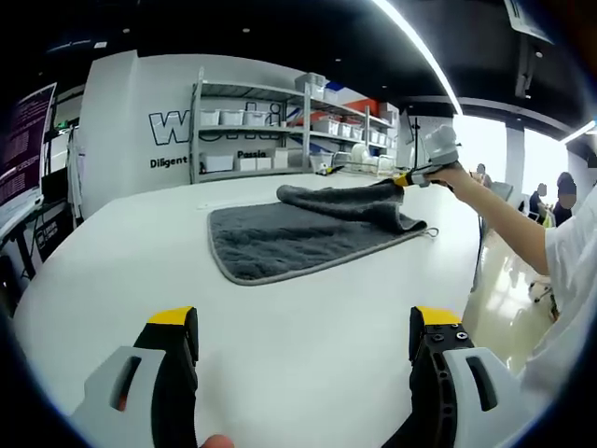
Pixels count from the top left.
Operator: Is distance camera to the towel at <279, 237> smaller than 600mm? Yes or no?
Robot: yes
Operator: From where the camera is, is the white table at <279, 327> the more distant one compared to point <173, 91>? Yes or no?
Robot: no
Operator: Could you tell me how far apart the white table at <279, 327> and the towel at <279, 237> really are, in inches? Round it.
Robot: About 7in apart.
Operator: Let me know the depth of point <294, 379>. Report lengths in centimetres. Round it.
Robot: It's 10cm away.
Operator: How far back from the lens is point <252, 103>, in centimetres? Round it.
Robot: The depth is 260cm.
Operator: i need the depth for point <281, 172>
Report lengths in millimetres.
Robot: Roughly 2711mm from the viewpoint.
